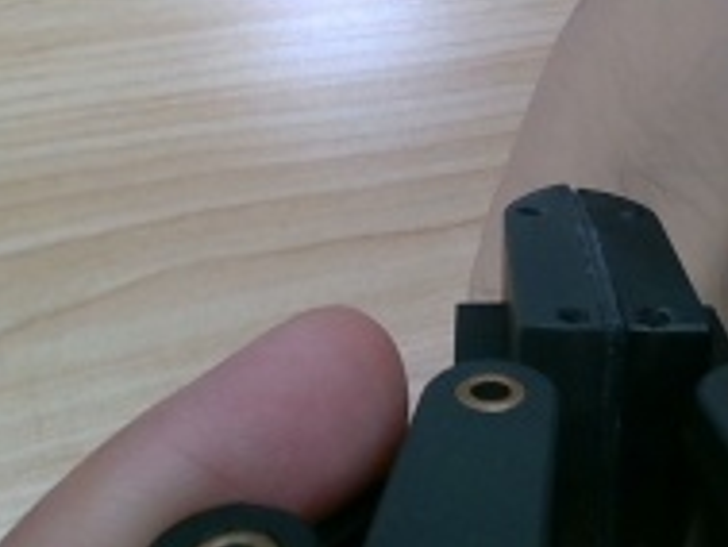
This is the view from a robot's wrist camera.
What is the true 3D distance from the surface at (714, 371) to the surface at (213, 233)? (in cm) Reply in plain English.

Straight-line distance, the surface at (714, 371) to the surface at (213, 233): 14.7 centimeters.

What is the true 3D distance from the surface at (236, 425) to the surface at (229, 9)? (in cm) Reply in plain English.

Straight-line distance, the surface at (236, 425) to the surface at (229, 9): 19.4 centimeters.

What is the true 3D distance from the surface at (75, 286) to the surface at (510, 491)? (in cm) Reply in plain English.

Straight-line distance, the surface at (75, 286) to the surface at (510, 491): 15.3 centimeters.

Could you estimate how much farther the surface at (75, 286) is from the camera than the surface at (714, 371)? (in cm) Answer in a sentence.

From the viewpoint, the surface at (75, 286) is farther than the surface at (714, 371) by approximately 12.2 centimeters.

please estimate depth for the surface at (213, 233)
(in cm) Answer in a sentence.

The picture puts the surface at (213, 233) at a depth of 20.2 centimeters.

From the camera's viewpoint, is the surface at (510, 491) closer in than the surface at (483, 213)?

Yes

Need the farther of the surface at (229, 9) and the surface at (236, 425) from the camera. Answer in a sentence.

In terms of distance to the camera, between the surface at (229, 9) and the surface at (236, 425) the larger belongs to the surface at (229, 9).

